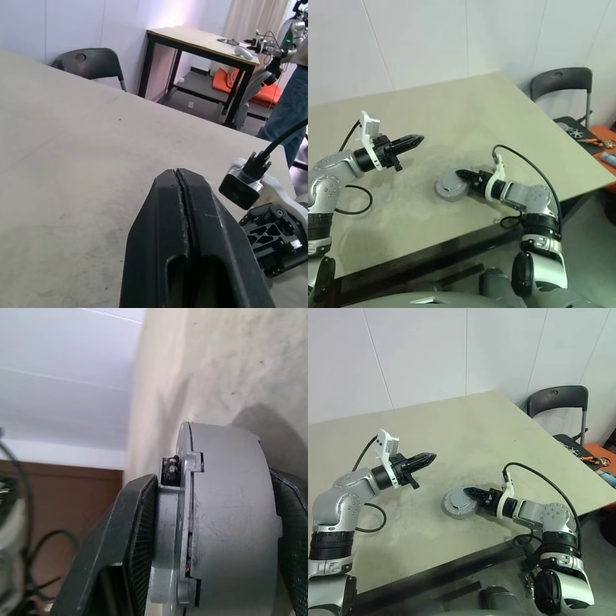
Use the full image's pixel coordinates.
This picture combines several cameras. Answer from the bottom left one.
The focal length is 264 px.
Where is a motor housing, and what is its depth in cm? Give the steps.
Position in the image: (226, 515)
Endpoints: (157, 516), (281, 527)
Span in pixels = √((281 - 157)² + (527 - 516)²) = 124 px
True span ≈ 3.8 cm
Distance = focal length · true span / span in pixels = 264 · 3.8 / 124 = 8.1 cm
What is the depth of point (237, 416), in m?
0.14
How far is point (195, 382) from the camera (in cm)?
22.6
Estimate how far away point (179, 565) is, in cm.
7.2
